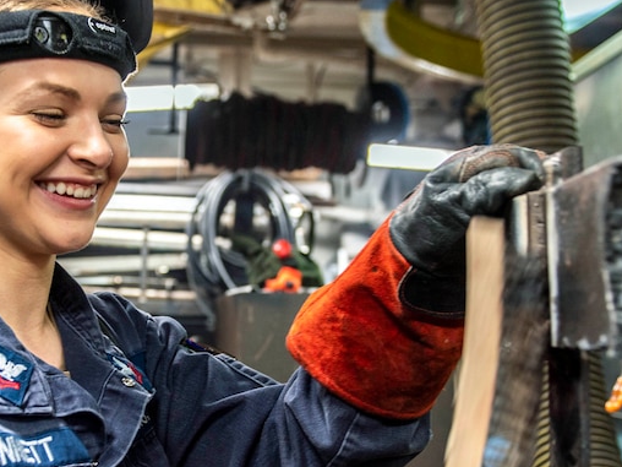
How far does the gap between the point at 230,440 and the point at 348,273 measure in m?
0.36

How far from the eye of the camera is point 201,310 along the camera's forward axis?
16.2ft

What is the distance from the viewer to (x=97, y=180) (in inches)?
47.7

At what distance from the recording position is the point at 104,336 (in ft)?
4.38

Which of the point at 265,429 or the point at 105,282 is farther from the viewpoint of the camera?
the point at 105,282

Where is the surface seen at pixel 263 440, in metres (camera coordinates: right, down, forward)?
(-0.08, 0.35, 1.35)

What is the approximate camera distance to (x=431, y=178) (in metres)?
1.12

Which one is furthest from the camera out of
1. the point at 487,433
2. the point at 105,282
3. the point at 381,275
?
the point at 105,282

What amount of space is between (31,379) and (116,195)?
5.63 meters

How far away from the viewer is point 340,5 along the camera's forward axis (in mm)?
5671

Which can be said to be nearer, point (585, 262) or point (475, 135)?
point (585, 262)

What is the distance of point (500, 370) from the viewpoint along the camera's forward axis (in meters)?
0.98

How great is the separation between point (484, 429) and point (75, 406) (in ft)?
1.79

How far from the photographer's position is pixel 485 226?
3.45 feet

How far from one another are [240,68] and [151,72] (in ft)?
2.42

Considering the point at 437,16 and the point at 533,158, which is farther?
the point at 437,16

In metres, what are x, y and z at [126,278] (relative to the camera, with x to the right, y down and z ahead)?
(-1.44, 0.35, 6.27)

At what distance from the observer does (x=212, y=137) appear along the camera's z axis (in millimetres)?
5386

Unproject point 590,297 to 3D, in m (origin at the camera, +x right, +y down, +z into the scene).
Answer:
(0.30, 0.07, 0.94)

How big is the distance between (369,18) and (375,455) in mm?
2859

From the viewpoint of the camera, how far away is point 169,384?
140cm

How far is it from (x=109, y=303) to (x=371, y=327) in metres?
0.50

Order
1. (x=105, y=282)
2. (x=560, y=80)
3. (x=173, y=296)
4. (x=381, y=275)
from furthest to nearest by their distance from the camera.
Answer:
(x=105, y=282), (x=173, y=296), (x=560, y=80), (x=381, y=275)
